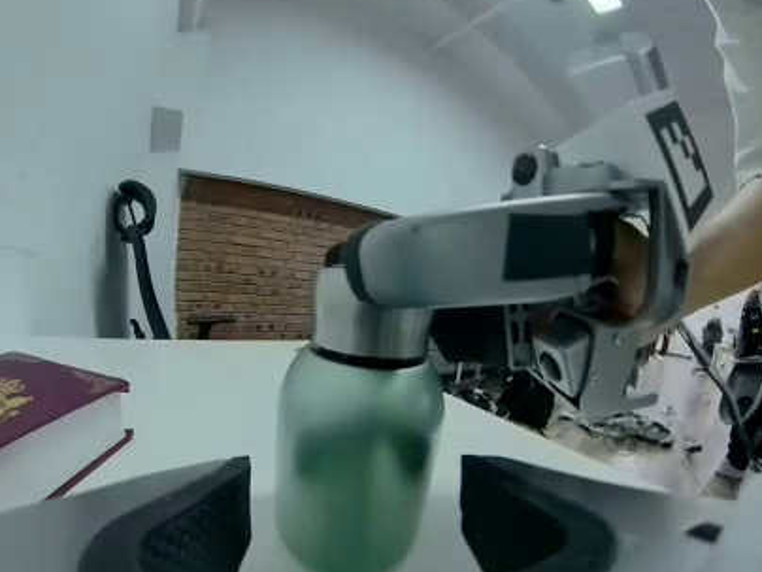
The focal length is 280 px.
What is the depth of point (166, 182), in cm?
124.7
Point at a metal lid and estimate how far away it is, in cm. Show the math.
Location: (347, 327)
Edges: (314, 308), (428, 321)
Size in pixels = sqrt((428 - 314)^2 + (321 - 308)^2) = 115 px
Actual size: about 4.1 cm
Depth = focal length * actual size / size in pixels = 280 * 4.1 / 115 = 10.0 cm
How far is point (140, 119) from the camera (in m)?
0.858
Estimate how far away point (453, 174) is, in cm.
233.0
